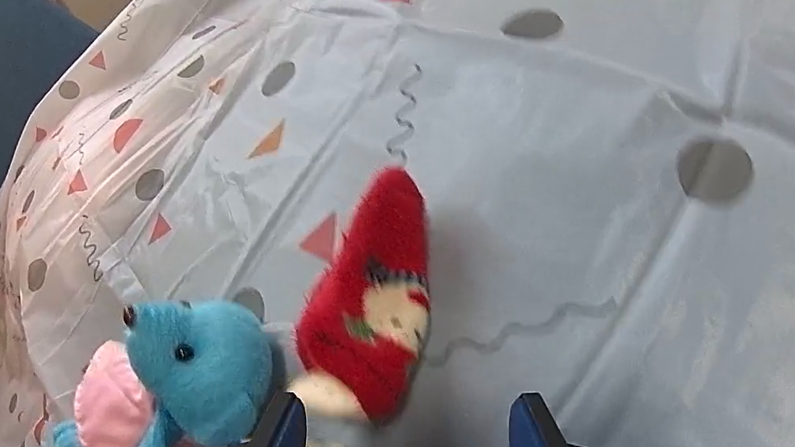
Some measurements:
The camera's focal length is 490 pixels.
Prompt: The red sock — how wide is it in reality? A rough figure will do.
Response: 4 cm.

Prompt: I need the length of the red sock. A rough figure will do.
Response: 9 cm.

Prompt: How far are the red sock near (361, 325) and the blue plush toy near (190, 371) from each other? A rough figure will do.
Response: 8 cm.

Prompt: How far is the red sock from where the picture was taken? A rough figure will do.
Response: 18 cm.

